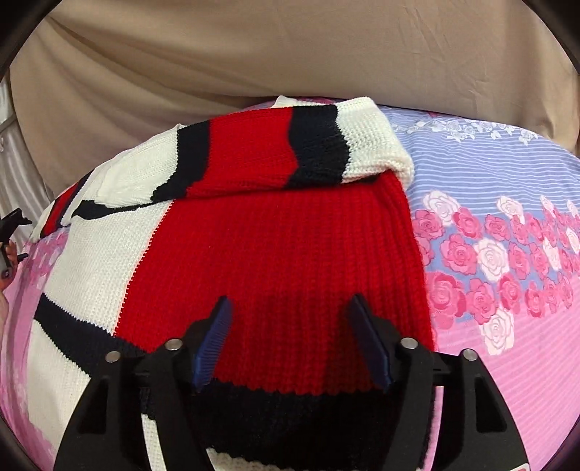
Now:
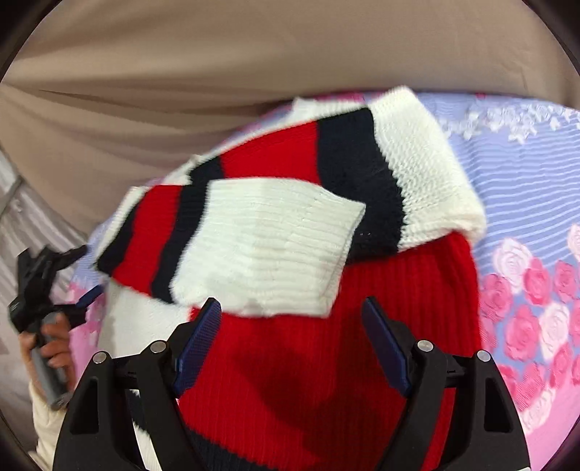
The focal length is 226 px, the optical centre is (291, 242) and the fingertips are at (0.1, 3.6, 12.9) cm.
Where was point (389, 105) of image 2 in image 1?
[351, 105]
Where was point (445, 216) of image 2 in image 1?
[380, 157]
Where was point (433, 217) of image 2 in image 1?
[371, 158]
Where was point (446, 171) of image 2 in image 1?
[384, 135]
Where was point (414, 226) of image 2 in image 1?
[356, 163]
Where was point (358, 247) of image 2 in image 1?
[309, 178]
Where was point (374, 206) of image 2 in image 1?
[326, 154]
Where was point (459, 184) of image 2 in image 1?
[394, 143]
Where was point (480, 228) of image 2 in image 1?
[409, 170]
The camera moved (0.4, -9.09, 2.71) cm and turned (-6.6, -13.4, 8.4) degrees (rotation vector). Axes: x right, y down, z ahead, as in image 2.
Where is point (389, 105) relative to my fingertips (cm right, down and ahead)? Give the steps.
Same point in image 1: (351, 105)
Lens distortion: too large to triangulate
Estimated depth ~ 17.9 cm
Right of the camera ~ 9.7 cm
Down from the camera ~ -13.7 cm
Offset = (right, down, depth) - fingertips = (9.7, -13.7, 17.9) - (0.1, 3.6, 12.9) = (9.6, -17.3, 5.0) cm
Between the fingers? no
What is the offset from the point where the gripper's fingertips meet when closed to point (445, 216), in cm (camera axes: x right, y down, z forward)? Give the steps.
Same point in image 1: (380, 157)
Lens distortion: too large to triangulate
Estimated depth ~ 12.2 cm
Right of the camera ~ 10.1 cm
Down from the camera ~ -1.7 cm
Offset = (right, down, depth) - fingertips = (10.1, -1.7, 12.2) - (0.1, 3.6, 12.9) = (10.0, -5.3, -0.7) cm
Between the fingers? no
